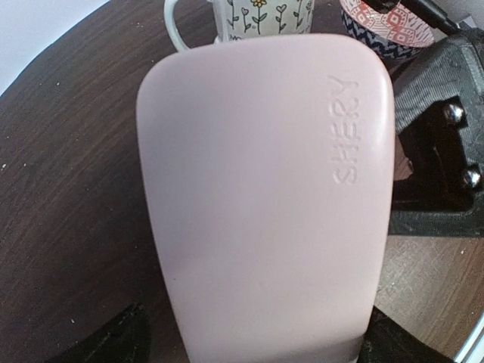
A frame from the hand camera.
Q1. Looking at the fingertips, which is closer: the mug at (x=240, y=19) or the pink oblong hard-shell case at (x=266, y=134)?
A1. the pink oblong hard-shell case

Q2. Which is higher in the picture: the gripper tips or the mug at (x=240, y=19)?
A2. the mug at (x=240, y=19)

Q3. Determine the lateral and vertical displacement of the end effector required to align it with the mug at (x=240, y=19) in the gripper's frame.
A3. 0.8 cm left and 13.6 cm up

